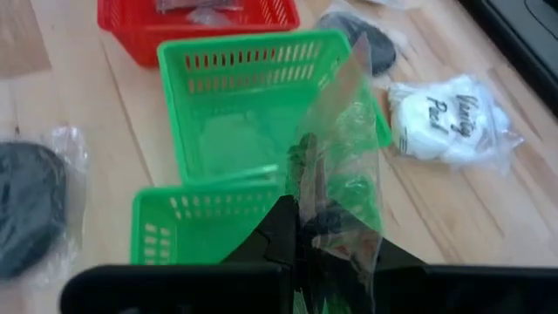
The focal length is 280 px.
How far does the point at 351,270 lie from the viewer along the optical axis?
0.062m

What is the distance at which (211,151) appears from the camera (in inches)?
9.43

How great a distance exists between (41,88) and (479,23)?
507 mm

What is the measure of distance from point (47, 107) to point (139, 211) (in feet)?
0.470

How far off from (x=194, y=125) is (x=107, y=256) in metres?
0.119

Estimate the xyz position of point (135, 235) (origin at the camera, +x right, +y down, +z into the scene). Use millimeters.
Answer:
(-81, 43, 159)

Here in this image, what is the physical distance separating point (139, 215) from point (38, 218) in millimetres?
87

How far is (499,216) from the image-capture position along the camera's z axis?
0.275 metres

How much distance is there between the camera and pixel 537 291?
3.5cm

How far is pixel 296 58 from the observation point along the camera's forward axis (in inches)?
9.96

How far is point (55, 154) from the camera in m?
0.213

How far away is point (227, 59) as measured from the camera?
233mm

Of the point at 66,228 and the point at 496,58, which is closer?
the point at 66,228

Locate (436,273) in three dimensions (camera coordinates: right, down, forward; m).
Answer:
(0.020, 0.014, 0.035)

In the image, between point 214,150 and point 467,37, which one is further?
point 467,37

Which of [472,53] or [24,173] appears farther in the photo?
[472,53]

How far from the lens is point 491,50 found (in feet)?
1.203
